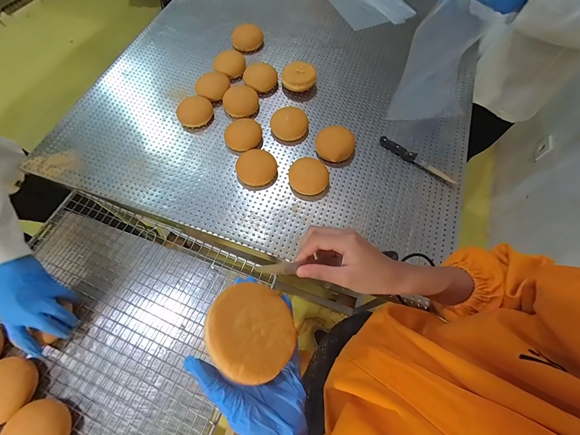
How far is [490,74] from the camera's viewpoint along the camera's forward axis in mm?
833

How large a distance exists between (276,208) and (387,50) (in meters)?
0.840

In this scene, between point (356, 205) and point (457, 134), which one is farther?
point (457, 134)

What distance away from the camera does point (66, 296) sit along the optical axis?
500 millimetres

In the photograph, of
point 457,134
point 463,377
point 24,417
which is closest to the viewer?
point 463,377

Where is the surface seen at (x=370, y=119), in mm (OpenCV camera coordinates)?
(230, -283, 771)

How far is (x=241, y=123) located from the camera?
2.402 ft

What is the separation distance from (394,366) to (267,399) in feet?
0.449

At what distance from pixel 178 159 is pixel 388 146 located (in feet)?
1.804

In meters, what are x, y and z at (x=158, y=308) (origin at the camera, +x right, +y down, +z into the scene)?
(-0.263, 0.182, 0.536)

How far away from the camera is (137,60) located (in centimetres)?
85.3

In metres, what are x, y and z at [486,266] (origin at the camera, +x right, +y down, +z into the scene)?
(0.250, 0.063, 0.342)

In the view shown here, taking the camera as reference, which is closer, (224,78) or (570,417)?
(570,417)

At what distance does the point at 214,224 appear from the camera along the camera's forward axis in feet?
1.996

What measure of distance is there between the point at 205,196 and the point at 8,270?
359mm

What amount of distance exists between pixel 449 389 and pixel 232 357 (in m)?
0.189

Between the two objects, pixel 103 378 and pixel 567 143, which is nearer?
pixel 103 378

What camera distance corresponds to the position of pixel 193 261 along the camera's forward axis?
0.569 meters

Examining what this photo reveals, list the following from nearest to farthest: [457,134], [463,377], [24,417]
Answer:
[463,377] < [24,417] < [457,134]

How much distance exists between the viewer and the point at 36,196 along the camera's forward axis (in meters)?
1.009

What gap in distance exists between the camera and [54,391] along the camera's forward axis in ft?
1.550

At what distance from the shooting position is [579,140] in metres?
1.011

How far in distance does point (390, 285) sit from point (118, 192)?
644 millimetres
